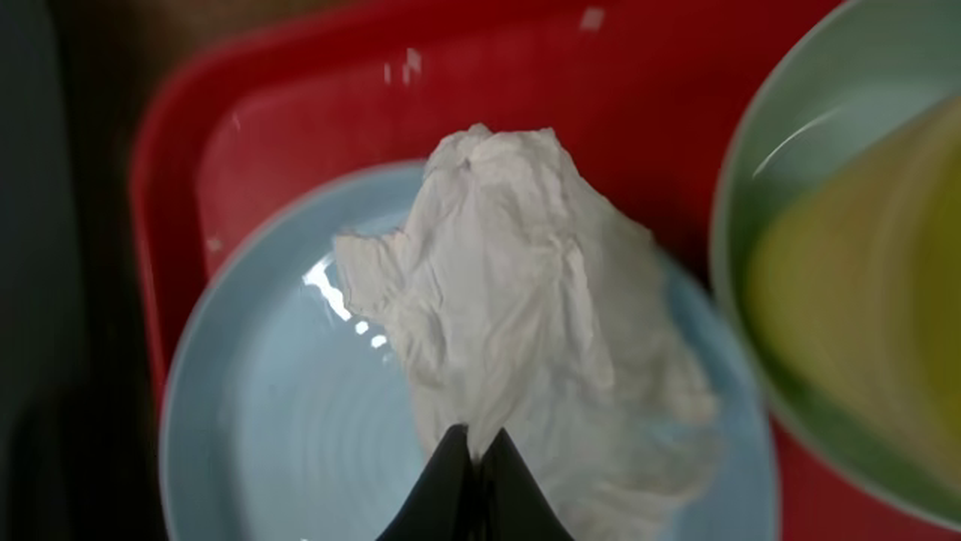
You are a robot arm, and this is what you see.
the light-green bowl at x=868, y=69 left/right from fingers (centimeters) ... 10.0 to the right
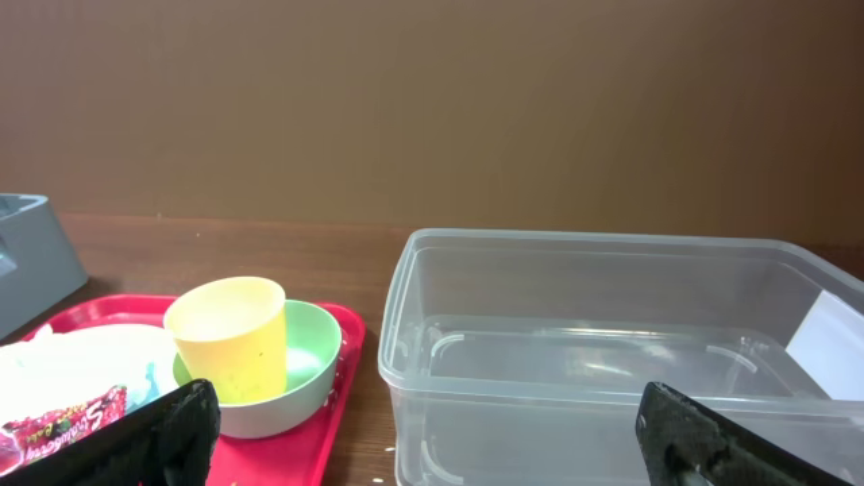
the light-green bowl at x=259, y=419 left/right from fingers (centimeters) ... 10.9 to the left
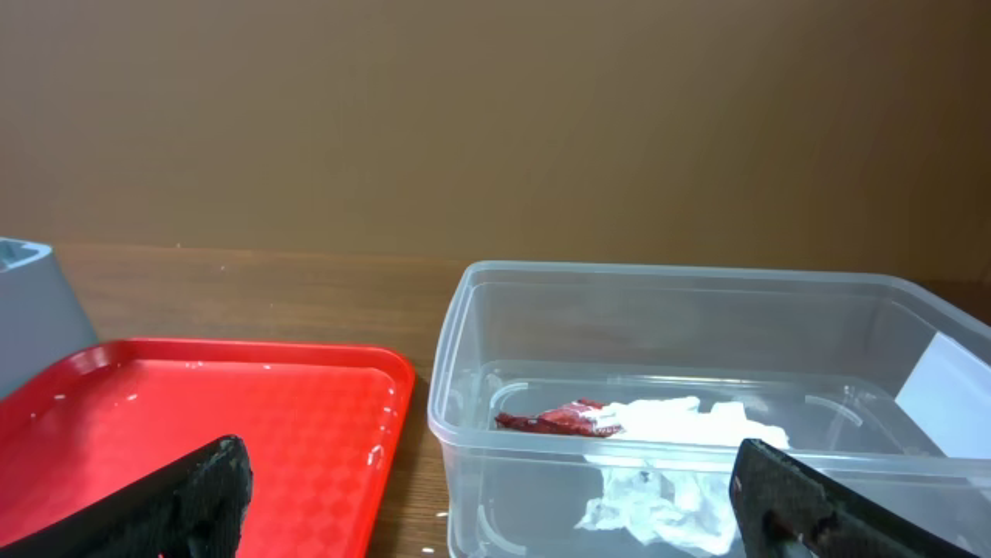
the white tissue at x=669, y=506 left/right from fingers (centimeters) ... 9.8 to the right
